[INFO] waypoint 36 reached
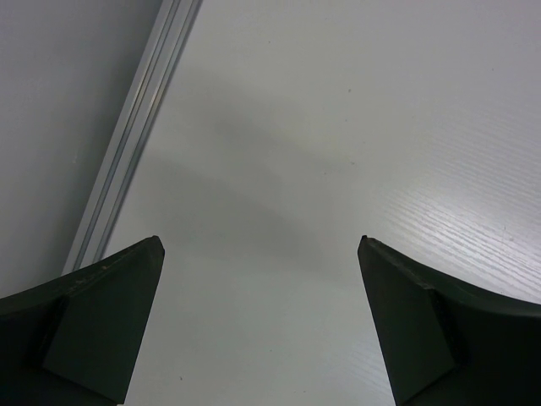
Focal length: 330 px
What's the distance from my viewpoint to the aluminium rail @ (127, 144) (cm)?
Maybe 29.2 centimetres.

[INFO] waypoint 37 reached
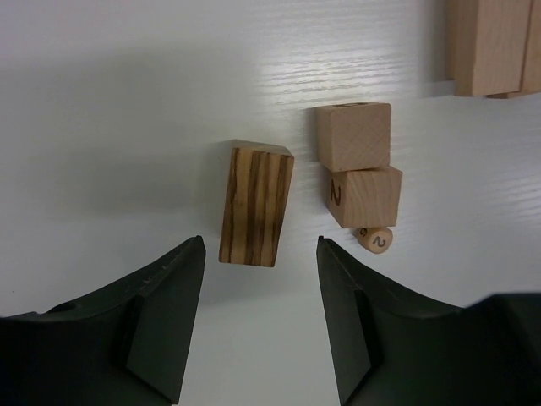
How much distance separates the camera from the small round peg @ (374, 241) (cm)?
Approximately 19.0 centimetres.

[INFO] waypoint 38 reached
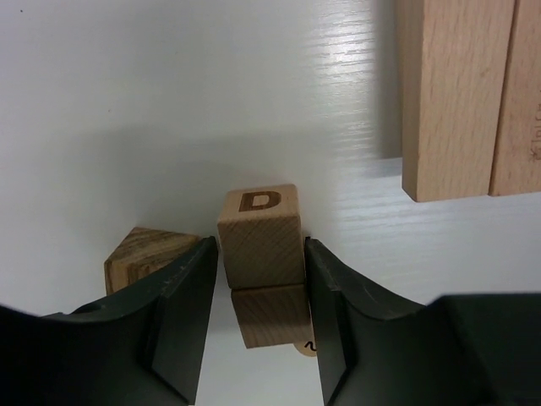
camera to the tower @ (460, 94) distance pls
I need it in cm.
The tower @ (460, 94) sits about 9.8 centimetres away.

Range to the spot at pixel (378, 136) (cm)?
Somewhere near 13.2 centimetres.

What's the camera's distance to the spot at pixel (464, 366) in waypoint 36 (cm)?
About 6.9 centimetres.

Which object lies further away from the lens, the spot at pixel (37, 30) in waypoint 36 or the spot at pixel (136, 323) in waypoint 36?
I think the spot at pixel (37, 30) in waypoint 36.

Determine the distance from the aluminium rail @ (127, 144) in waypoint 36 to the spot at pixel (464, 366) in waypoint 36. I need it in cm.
My estimate is 29.3 centimetres.

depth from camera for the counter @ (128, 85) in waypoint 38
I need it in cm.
12.6 centimetres.

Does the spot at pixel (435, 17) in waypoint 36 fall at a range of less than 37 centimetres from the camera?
yes

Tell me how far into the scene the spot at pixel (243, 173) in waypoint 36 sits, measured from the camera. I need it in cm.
About 26.0 centimetres from the camera.

